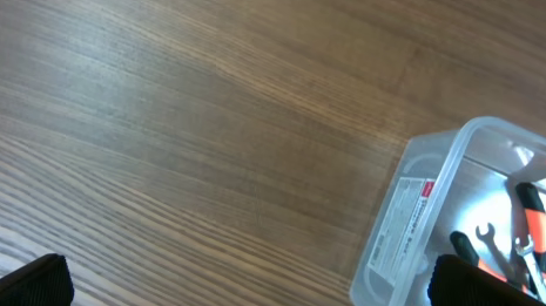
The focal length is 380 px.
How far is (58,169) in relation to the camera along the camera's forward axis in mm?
313

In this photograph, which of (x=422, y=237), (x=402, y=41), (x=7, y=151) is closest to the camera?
(x=422, y=237)

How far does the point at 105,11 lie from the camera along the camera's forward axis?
1.040 ft

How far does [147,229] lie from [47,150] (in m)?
0.107

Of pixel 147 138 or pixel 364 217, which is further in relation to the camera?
pixel 364 217

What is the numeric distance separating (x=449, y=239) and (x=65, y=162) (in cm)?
34.9

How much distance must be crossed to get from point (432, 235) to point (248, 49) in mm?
239

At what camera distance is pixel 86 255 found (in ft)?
1.040

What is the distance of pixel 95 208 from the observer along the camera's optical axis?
31.7 cm

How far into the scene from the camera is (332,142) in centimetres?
34.6

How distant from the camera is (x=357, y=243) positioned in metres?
0.350

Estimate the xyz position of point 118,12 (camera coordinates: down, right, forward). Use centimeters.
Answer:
(-12.2, -13.4, 31.8)

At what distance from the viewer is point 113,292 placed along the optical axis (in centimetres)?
32.0

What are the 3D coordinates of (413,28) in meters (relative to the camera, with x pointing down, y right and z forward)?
(-0.116, 0.131, 0.356)

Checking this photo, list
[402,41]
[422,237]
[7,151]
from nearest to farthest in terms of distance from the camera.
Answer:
[422,237] → [7,151] → [402,41]

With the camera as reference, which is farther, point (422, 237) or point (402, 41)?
point (402, 41)

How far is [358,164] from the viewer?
34.9 cm

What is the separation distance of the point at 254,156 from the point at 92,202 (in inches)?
5.63

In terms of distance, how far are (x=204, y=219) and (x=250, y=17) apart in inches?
7.22

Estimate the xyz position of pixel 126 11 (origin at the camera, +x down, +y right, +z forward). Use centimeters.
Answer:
(-12.3, -12.7, 31.9)

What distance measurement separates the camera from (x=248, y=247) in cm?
33.6

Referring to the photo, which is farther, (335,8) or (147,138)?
(335,8)

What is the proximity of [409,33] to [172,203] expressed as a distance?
265 millimetres
